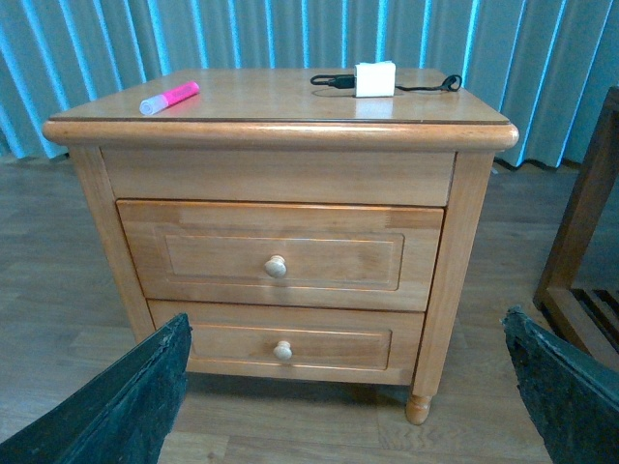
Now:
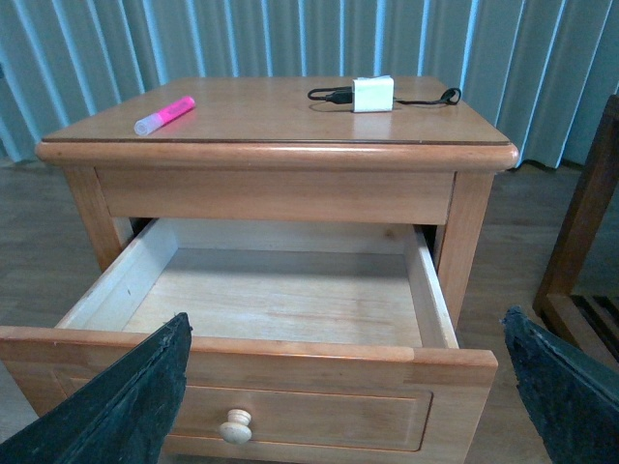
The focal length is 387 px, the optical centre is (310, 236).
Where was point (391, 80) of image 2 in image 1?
[393, 65]
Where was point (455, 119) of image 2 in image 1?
[455, 103]
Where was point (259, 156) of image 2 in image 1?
[263, 134]
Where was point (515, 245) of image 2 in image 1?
[515, 241]
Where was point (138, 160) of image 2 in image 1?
[143, 139]
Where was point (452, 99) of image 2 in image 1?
[452, 85]
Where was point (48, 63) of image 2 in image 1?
[53, 59]
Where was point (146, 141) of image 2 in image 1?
[151, 120]
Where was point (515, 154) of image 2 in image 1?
[515, 134]
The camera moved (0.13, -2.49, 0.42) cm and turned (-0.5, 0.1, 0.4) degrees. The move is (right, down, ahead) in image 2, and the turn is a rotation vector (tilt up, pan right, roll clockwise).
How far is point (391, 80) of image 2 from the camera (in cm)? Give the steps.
Match in image 1: (393, 65)
Lens distortion: small
Corrected for the turn = (393, 65) rotated by (0.5, -0.1, -0.4) degrees = (391, 60)
Shift in y = 60 - 80 = -20 px
Pixels from centre = 60 - 236 = -176 px
Depth = (focal length * move down - pixels from centre * move ahead) / shift = (387 * (-2.49) - (-176) * 0.42) / (-20) = (-963.63 - (-73.92)) / (-20) = -889.71 / (-20) = 44.5 cm
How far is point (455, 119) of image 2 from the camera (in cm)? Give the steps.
Match in image 1: (455, 103)
Lens distortion: small
Corrected for the turn = (455, 103) rotated by (0.5, -0.1, -0.4) degrees = (454, 98)
Shift in y = 98 - 119 = -21 px
Pixels from centre = 98 - 236 = -138 px
Depth = (focal length * move down - pixels from centre * move ahead) / shift = (387 * (-2.49) - (-138) * 0.42) / (-21) = (-963.63 - (-57.96)) / (-21) = -905.67 / (-21) = 43.1 cm
